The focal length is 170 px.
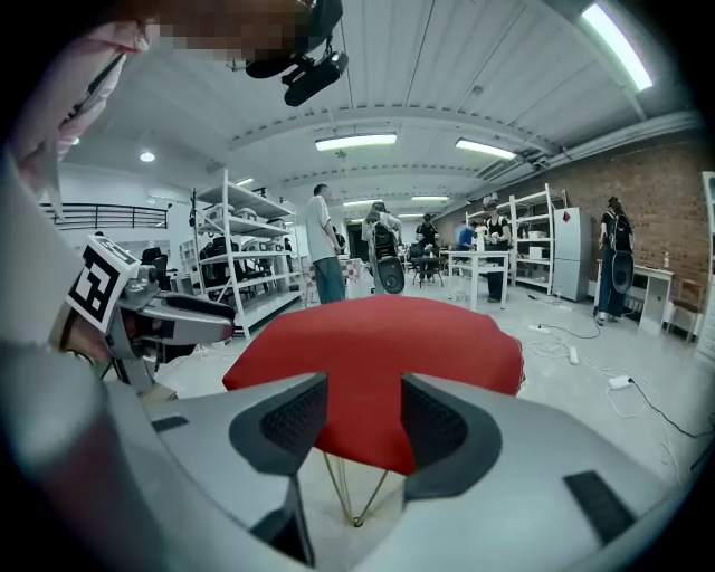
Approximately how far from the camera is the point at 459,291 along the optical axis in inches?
101.10

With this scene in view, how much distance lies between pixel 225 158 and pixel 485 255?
4143 millimetres

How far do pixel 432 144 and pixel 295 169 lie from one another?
2903 millimetres

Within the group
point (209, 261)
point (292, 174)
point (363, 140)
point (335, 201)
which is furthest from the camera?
point (335, 201)

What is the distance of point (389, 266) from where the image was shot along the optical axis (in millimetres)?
2017

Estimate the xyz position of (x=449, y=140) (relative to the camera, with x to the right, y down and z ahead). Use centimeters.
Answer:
(166.1, -274.1, 232.0)

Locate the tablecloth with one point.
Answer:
(380, 346)

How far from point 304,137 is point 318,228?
192.2 cm

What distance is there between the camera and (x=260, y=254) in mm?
2215

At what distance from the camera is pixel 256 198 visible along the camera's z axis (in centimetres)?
210.0

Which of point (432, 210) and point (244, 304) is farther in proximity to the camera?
point (432, 210)

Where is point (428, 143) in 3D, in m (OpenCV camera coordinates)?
(1.299, -2.744, 2.506)

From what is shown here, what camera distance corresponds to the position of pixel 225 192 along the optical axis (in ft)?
4.79

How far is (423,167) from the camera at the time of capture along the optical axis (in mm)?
3478

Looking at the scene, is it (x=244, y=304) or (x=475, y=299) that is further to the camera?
(x=244, y=304)

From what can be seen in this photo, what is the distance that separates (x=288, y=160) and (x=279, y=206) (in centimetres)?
107.5

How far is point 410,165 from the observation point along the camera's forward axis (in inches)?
135.81

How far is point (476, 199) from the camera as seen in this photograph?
4.24m
